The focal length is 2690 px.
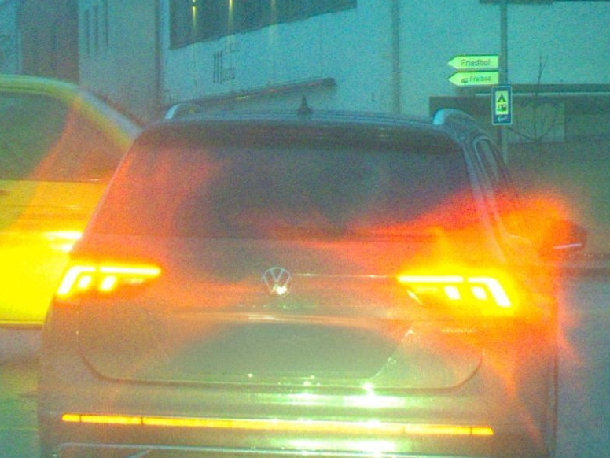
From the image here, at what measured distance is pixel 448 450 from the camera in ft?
28.9

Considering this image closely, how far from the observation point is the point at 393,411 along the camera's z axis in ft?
29.1

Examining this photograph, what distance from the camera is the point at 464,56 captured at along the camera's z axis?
45428mm

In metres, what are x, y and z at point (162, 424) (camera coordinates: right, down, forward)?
(-0.47, 0.64, 8.92)

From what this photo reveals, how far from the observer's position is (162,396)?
8.92 m

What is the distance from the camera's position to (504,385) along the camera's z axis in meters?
8.92

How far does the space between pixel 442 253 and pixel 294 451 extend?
812 millimetres

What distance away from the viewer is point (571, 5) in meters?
48.6

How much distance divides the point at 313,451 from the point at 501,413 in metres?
0.63

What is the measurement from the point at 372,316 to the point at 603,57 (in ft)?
132

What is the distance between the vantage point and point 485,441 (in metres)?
8.84

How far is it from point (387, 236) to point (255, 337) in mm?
550

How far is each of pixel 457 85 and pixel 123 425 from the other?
3924cm

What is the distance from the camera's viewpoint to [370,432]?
8.85m

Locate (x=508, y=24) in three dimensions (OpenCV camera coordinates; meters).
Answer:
(3.65, -3.62, 48.17)

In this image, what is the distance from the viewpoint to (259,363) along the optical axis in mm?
8947

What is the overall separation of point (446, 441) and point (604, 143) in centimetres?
4054

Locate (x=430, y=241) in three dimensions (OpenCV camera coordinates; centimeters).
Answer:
(41, 4, 892)
